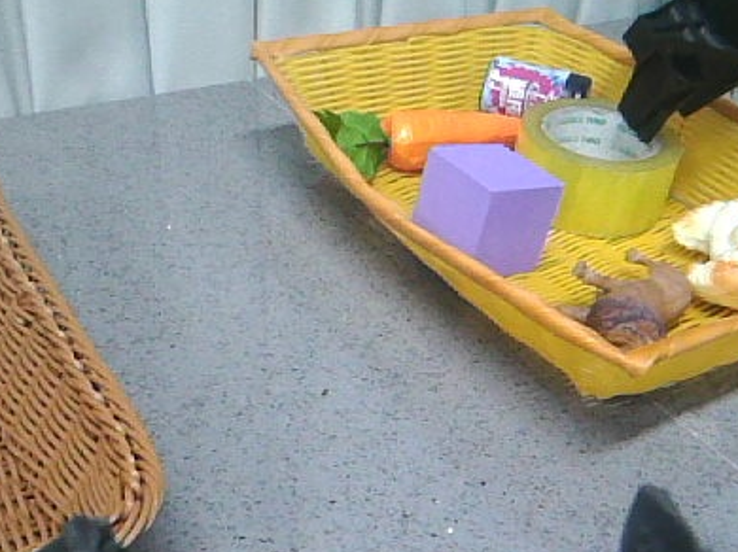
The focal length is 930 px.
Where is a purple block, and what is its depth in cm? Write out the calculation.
Location: (487, 199)
Edge pixels: (427, 166), (545, 234)
Size in pixels = sqrt((545 - 427)^2 + (234 - 166)^2) = 136 px
Actual size: about 8.2 cm
Distance from the camera = focal length * actual size / size in pixels = 930 * 8.2 / 136 = 56.1 cm
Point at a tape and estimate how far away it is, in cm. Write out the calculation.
Location: (617, 176)
Edge pixels: (516, 144), (668, 192)
Size in pixels = sqrt((668 - 516)^2 + (192 - 144)^2) = 159 px
Actual size: about 10.5 cm
Distance from the camera = focal length * actual size / size in pixels = 930 * 10.5 / 159 = 61.4 cm
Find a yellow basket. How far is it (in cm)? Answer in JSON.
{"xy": [383, 69], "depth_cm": 69.8}
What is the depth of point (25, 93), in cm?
70.1
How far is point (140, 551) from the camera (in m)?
0.396
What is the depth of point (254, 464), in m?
0.443
